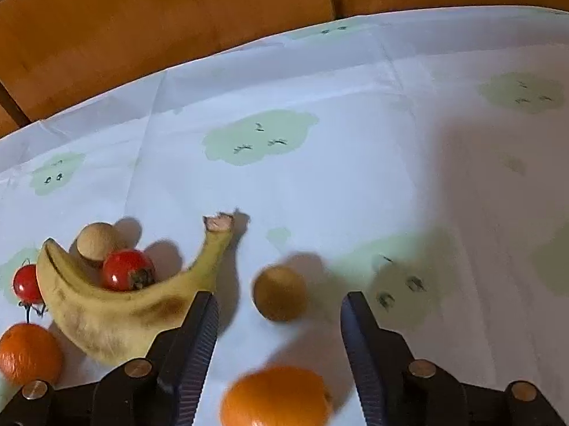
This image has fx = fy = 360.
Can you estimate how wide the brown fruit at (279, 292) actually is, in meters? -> 0.024 m.
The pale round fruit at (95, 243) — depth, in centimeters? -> 17.7 cm.
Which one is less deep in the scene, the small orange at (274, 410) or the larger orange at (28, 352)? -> The small orange.
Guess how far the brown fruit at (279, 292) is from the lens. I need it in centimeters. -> 13.8 cm.
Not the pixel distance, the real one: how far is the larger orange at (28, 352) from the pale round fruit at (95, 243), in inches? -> 2.8 in.
